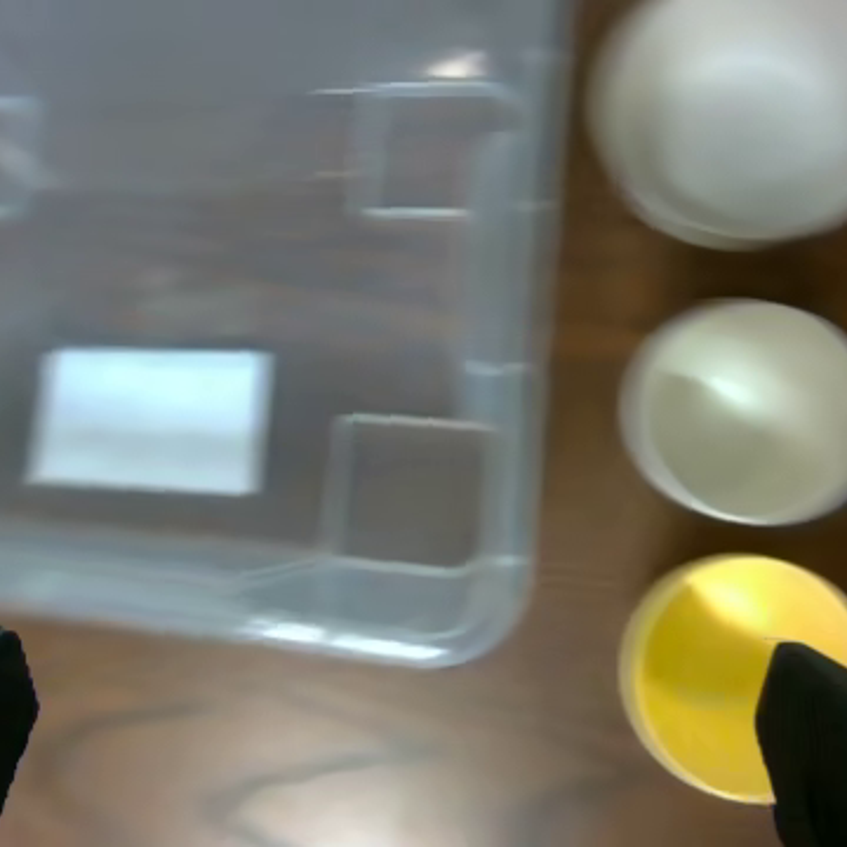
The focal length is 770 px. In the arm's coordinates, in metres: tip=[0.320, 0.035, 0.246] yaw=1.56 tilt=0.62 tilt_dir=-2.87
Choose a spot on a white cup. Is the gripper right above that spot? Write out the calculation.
White cup: at (751, 405)
Going straight down, the gripper lands at: (474, 616)
Error right in the picture ≈ 0.108 m
Error up in the picture ≈ 0.080 m
Picture right, in the arm's axes = (cos(yaw), sin(yaw)) = (cos(1.56), sin(1.56)) = (0.011, 1.000)
Picture up, in the arm's axes = (-sin(yaw), cos(yaw)) = (-1.000, 0.011)
Move = error right × picture right + error up × picture up = 0.108 × (0.011, 1.000) + 0.080 × (-1.000, 0.011) = (-0.079, 0.109) m
New position = tip + move = (0.320, 0.035) + (-0.079, 0.109) = (0.241, 0.144) m
Length of the move = √((-0.079)² + 0.109²) = 0.135 m
Lined up (within 0.02 m)? 0.135 ≥ 0.02, so no
